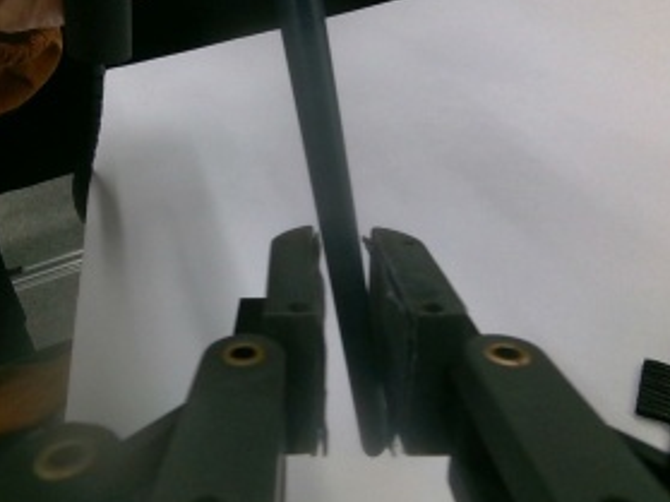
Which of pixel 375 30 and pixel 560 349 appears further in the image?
pixel 375 30

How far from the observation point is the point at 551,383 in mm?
64

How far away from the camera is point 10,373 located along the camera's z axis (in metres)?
0.362

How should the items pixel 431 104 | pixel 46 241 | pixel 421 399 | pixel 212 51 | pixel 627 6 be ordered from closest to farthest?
pixel 421 399 < pixel 431 104 < pixel 627 6 < pixel 212 51 < pixel 46 241

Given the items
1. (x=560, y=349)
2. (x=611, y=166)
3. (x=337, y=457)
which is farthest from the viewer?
(x=611, y=166)

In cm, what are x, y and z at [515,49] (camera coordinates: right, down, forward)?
(13.2, -14.9, 39.0)

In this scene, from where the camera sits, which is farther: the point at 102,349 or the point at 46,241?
the point at 46,241

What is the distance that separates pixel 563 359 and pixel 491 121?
0.173m

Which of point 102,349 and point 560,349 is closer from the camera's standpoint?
point 560,349

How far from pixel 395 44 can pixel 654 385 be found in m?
0.331

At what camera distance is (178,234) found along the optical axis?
0.904ft

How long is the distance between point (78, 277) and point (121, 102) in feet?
3.115

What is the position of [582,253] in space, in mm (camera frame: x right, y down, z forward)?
(105, 1, 230)

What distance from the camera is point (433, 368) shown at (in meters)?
0.072

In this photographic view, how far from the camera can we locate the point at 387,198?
27.5 cm

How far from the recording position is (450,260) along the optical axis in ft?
0.775

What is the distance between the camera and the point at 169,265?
0.845 ft

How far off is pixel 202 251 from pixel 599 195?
0.195 meters

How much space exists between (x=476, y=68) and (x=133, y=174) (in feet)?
0.817

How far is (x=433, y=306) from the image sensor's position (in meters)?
0.074

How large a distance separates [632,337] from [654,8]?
33.2 centimetres

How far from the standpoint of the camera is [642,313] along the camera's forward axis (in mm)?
204

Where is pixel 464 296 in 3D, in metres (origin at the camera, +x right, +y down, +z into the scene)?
(0.053, 0.019, 0.219)
